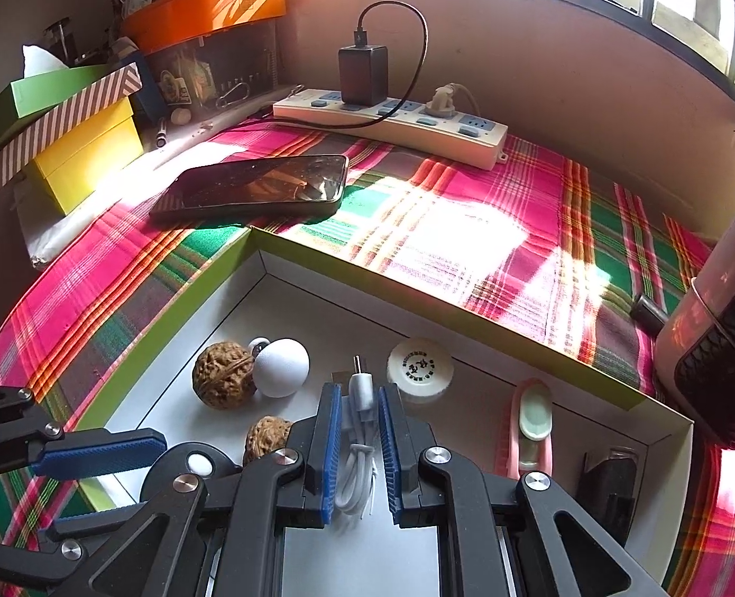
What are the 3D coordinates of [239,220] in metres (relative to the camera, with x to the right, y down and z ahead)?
(-0.090, -0.056, 0.216)

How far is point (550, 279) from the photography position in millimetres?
181

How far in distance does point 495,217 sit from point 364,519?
0.205 metres

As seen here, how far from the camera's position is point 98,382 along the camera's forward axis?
0.137m

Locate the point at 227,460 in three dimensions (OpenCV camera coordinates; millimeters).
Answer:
(-55, 63, 107)

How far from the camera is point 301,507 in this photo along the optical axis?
6.2cm

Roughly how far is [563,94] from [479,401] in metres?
0.382

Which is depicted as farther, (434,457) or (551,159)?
(551,159)

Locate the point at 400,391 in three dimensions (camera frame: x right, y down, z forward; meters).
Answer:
(0.013, 0.035, 0.119)

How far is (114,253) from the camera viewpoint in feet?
0.675

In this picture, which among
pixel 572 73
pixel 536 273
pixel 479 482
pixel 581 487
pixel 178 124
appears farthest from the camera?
pixel 178 124

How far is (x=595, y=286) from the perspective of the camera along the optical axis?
179 millimetres

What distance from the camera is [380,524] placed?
10.3cm

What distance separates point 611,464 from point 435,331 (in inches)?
3.88

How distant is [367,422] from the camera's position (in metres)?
0.119

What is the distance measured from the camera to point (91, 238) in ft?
0.731

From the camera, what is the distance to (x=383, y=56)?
26.8cm

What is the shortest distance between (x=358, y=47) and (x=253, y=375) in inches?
12.59

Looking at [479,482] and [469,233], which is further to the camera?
[469,233]

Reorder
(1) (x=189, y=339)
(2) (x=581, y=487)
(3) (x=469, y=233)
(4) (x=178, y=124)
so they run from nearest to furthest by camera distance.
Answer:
(2) (x=581, y=487), (1) (x=189, y=339), (3) (x=469, y=233), (4) (x=178, y=124)

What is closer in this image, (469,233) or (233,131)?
(469,233)

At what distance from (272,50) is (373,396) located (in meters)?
0.546

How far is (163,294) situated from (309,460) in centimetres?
15.8
